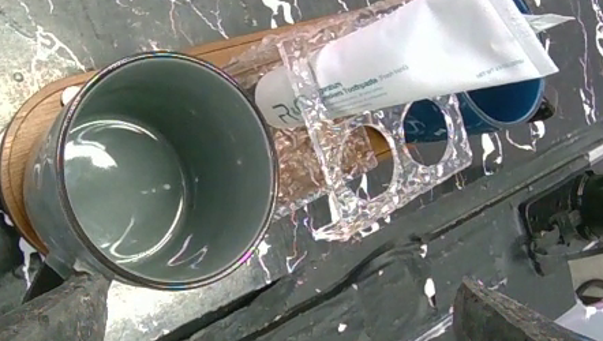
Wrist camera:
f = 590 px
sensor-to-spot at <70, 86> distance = 11.4 inches
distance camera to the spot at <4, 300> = 11.1 inches
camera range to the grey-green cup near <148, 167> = 11.6 inches
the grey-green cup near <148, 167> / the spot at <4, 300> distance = 3.8 inches
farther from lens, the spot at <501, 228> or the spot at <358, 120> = the spot at <501, 228>
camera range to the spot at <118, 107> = 10.5 inches
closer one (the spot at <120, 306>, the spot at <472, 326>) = the spot at <472, 326>
